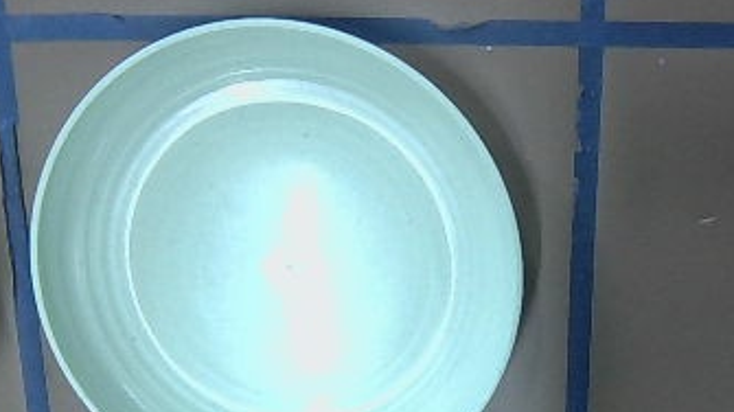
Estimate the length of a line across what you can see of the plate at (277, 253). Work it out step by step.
True size ≈ 19.6 cm
Edges: (31, 262), (520, 262)
Apparent size = 520 - 31 = 489 px
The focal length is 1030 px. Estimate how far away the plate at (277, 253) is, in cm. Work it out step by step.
Distance = focal length * true size / apparent size = 1030 * 19.6 / 489 = 41.3 cm
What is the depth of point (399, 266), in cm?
42.7
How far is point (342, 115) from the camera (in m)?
0.408
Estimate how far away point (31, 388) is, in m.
0.452
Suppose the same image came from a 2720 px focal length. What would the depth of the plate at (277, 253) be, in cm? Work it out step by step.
Distance = focal length * true size / apparent size = 2720 * 19.6 / 489 = 109.0 cm
